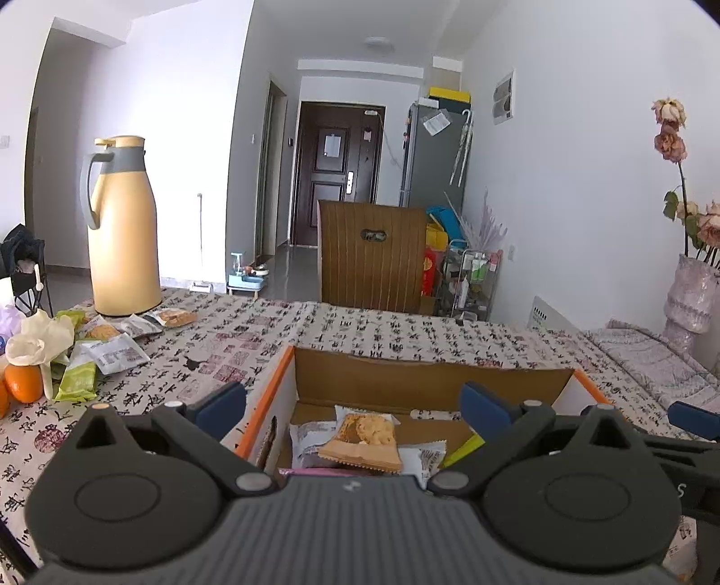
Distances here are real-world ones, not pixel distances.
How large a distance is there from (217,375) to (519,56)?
2.32 meters

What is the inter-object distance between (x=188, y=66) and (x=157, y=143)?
72.9cm

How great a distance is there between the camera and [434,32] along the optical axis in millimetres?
2459

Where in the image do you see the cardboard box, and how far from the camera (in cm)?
(432, 374), 33.2 cm

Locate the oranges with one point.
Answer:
(25,383)

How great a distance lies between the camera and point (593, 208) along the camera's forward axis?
101.2 cm

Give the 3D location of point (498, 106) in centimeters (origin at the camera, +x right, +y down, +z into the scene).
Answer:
(101.5, -136.1, 191.5)

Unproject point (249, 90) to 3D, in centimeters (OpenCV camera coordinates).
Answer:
(-90.9, -184.4, 242.5)

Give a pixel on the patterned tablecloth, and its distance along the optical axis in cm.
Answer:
(360, 329), 55.7 cm

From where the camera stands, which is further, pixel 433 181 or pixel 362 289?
pixel 433 181

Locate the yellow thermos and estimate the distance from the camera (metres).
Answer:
(122, 230), 0.449 metres

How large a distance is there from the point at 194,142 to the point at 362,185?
2.62 meters

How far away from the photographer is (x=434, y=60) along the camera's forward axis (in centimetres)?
296.0

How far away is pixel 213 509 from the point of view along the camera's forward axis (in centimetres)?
4.8

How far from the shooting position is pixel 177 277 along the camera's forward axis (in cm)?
268.7

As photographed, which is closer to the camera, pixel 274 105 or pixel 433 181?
pixel 433 181

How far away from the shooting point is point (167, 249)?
8.546 feet

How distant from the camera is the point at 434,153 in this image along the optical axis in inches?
107.35

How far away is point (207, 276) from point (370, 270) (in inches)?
79.53

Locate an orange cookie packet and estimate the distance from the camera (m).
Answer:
(365, 443), 0.245 m

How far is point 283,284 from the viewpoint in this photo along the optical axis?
120.12 inches

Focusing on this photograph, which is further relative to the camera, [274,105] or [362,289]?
[274,105]
